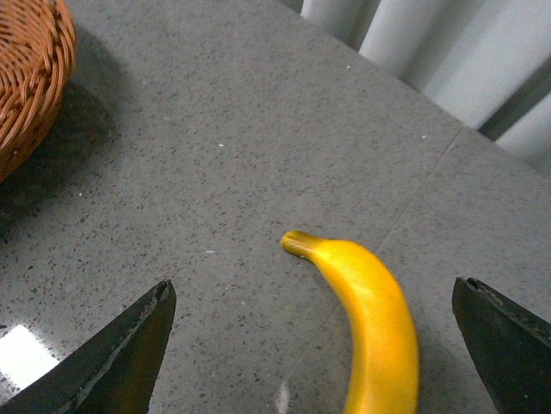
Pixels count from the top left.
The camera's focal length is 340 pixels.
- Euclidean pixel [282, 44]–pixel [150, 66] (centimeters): 13.9
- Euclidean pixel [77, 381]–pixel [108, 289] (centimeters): 18.2
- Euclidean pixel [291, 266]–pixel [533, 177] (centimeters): 25.9
